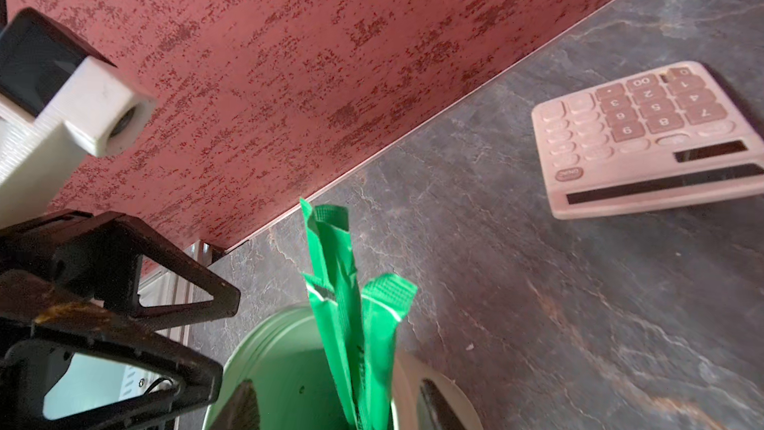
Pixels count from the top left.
### Please give the horizontal and the vertical move that line up the jaws with the calculator. A rough figure will do. Don't use digits.
right twenty-two centimetres; up two centimetres

### What's the along-axis gap between the gripper tips and the calculator? A rough figure will do. Don't use digits.
eighteen centimetres

